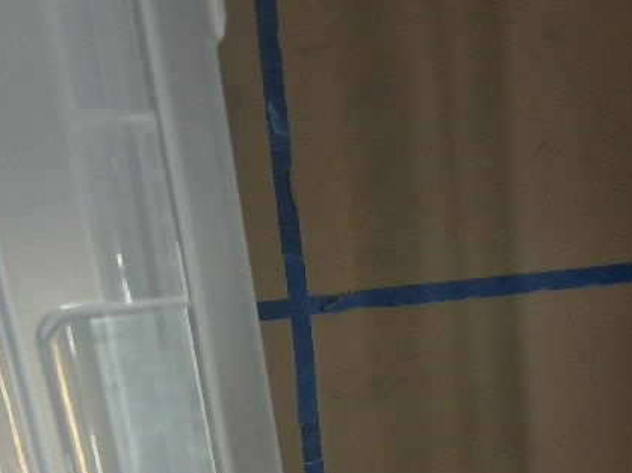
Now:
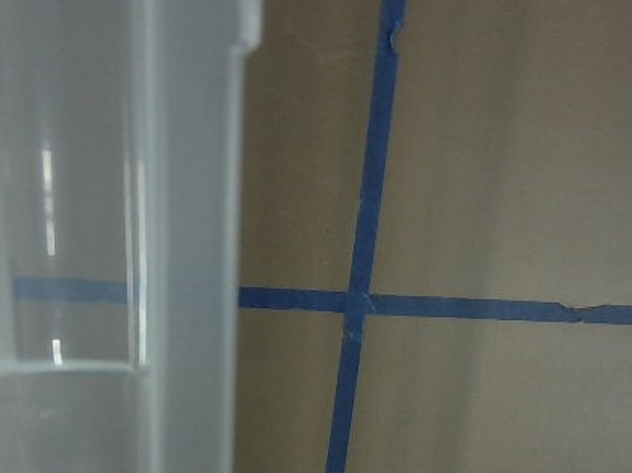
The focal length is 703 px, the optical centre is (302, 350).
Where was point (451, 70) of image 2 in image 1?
out of view
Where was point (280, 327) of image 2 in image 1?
out of view
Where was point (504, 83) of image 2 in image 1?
out of view
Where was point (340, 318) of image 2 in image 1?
out of view
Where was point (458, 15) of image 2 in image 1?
out of view
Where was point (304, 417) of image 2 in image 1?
out of view
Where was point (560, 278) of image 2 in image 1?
out of view
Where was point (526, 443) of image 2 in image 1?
out of view
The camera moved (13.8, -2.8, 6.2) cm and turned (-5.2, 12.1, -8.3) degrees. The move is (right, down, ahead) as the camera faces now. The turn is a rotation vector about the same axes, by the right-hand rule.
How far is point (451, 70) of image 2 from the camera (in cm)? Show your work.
Same point in image 1: out of view, so can't triangulate
Depth by eye ≈ 29.9 cm
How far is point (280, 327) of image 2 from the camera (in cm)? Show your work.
Same point in image 1: out of view, so can't triangulate
Depth by eye ≈ 32.6 cm
